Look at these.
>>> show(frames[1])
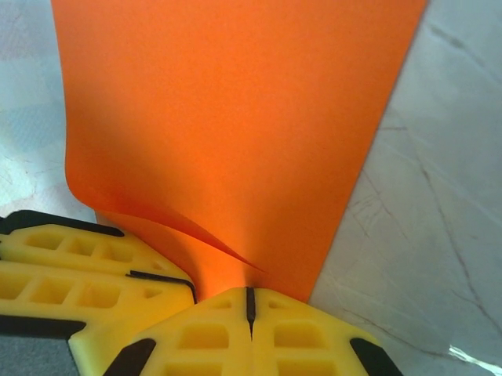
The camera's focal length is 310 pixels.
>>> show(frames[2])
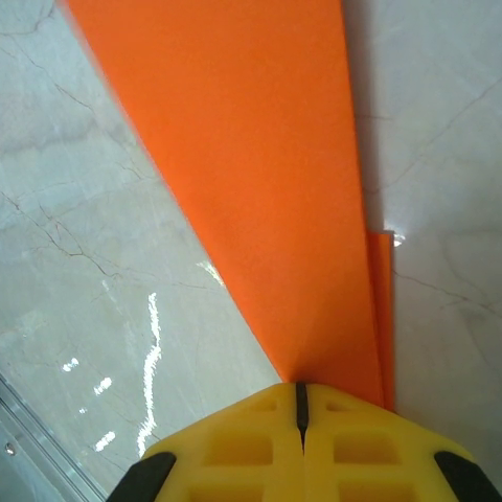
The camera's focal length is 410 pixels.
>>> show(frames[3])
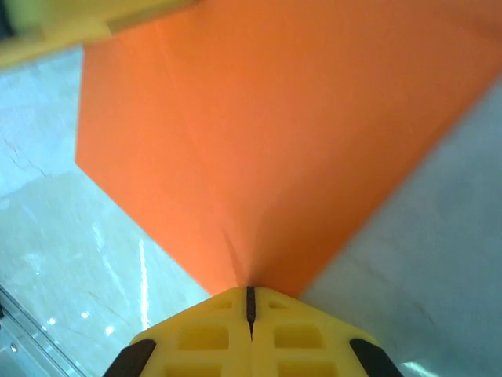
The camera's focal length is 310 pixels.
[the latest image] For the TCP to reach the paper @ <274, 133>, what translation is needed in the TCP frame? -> Right 0.2 inches, up 2.1 inches and forward 0.1 inches
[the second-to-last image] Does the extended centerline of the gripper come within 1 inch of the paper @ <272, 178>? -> No
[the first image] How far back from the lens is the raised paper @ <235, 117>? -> Approximately 2.7 inches
